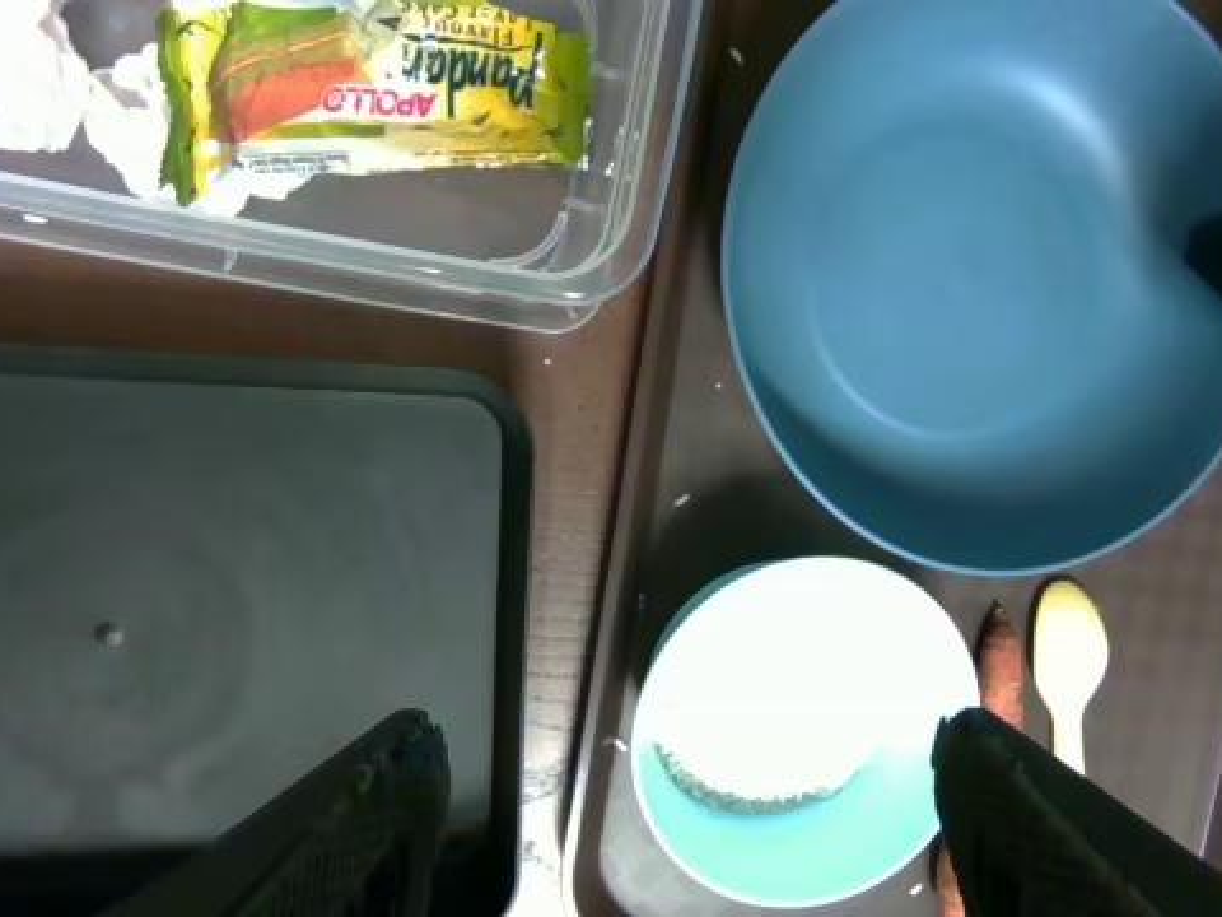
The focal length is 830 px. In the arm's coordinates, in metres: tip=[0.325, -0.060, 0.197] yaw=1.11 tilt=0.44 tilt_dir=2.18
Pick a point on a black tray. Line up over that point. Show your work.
Black tray: pixel (82, 469)
Going straight down, the gripper lands at: (556, 512)
Offset right in the picture ≈ -0.150 m
Offset up in the picture ≈ 0.016 m
Picture right, in the arm's axes = (cos(yaw), sin(yaw)) = (cos(1.11), sin(1.11)) = (0.445, 0.896)
Picture up, in the arm's axes = (-sin(yaw), cos(yaw)) = (-0.896, 0.445)
Move = offset right × picture right + offset up × picture up = -0.150 × (0.445, 0.896) + 0.016 × (-0.896, 0.445) = (-0.081, -0.127) m
Target = tip + move = (0.325, -0.060) + (-0.081, -0.127) = (0.244, -0.187) m
Distance to move = √((-0.081)² + (-0.127)²) = 0.151 m
Lined up before moving (within 0.02 m)? 0.151 ≥ 0.02, so no
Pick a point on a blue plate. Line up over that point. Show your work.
Blue plate: pixel (1004, 373)
Going straight down, the gripper lands at: (556, 512)
Offset right in the picture ≈ 0.170 m
Offset up in the picture ≈ 0.052 m
Picture right, in the arm's axes = (cos(yaw), sin(yaw)) = (cos(1.11), sin(1.11)) = (0.445, 0.896)
Picture up, in the arm's axes = (-sin(yaw), cos(yaw)) = (-0.896, 0.445)
Move = offset right × picture right + offset up × picture up = 0.170 × (0.445, 0.896) + 0.052 × (-0.896, 0.445) = (0.029, 0.175) m
Target = tip + move = (0.325, -0.060) + (0.029, 0.175) = (0.354, 0.115) m
Distance to move = √(0.029² + 0.175²) = 0.177 m
Lined up before moving (within 0.02 m)? 0.177 ≥ 0.02, so no
